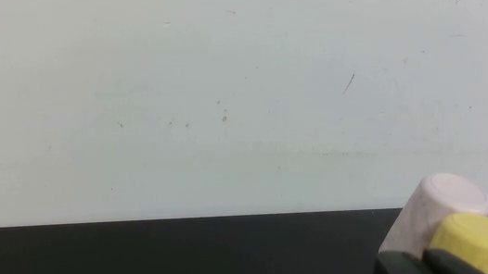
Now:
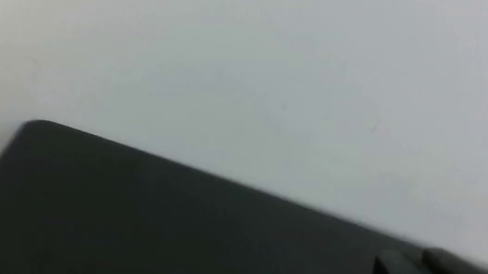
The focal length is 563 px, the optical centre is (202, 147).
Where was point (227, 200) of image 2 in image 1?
[99, 252]
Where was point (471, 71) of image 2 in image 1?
[308, 33]
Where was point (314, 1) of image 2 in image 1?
[118, 5]
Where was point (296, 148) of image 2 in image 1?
[158, 168]
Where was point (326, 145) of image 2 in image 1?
[189, 154]
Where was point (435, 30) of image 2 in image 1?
[257, 0]
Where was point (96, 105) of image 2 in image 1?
out of view
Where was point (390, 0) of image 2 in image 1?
out of view
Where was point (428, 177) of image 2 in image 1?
[303, 152]
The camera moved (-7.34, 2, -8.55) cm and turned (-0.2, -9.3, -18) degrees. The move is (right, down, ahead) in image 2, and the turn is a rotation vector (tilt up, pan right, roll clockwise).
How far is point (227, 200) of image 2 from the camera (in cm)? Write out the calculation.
In image 1: (99, 252)
Lens distortion: small
Without the rotation = (99, 252) rotated by (0.2, 9.3, 18) degrees = (164, 226)
Shift in x = 164 - 227 = -63 px
Pixels from centre = 164 - 202 = -38 px
Depth = (focal length · move right - pixels from centre · move ahead) / shift = (563 · (-7.34) - (-38) · (-8.55)) / (-63) = (-4132.42 - 324.9) / (-63) = -4457.32 / (-63) = 70.8 cm
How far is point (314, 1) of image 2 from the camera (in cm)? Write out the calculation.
In image 1: (118, 5)
Lens distortion: small
Without the rotation = (118, 5) rotated by (0.2, 9.3, 18) degrees = (256, -1)
Shift in x = 256 - 314 = -58 px
Pixels from centre = 256 - 202 = 54 px
Depth = (focal length · move right - pixels from centre · move ahead) / shift = (563 · (-7.34) - 54 · (-8.55)) / (-58) = (-4132.42 - (-461.7)) / (-58) = -3670.72 / (-58) = 63.3 cm
